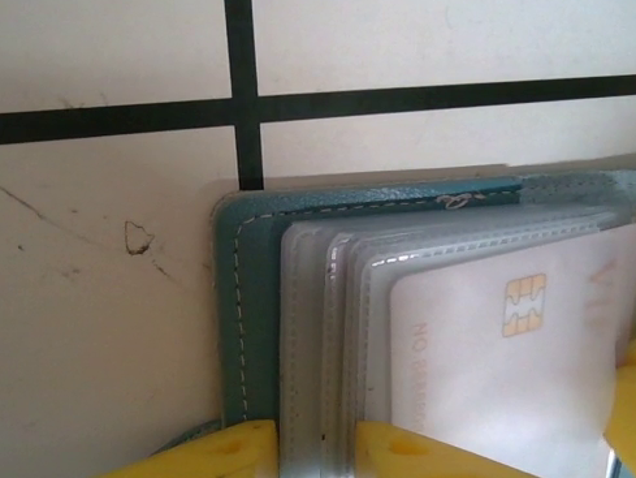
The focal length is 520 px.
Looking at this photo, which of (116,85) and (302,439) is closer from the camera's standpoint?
(116,85)

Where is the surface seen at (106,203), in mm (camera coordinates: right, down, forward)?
(-31, -5, 74)

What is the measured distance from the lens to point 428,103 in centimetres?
8.9

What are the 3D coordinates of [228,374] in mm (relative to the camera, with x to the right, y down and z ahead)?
(-15, 23, 86)

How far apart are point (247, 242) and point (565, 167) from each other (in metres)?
0.067

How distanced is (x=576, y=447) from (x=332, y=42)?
9.7 cm

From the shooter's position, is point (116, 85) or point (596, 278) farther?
point (596, 278)

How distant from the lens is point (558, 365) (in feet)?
0.329

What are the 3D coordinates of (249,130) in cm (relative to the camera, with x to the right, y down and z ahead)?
(-1.1, -1.6, 7.9)

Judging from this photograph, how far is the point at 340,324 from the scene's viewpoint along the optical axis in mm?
84

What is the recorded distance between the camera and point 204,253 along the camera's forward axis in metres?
0.082

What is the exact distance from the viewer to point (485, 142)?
96 mm

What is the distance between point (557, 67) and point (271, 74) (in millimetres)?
55

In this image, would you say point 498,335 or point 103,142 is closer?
point 103,142

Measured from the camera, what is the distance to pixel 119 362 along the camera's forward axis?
81mm

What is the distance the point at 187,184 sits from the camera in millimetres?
78

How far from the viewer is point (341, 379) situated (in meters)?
0.087

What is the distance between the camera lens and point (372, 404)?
0.088 metres

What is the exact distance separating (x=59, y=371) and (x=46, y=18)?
5.1 cm

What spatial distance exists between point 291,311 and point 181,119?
34 mm

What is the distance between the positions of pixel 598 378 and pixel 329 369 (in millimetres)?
60
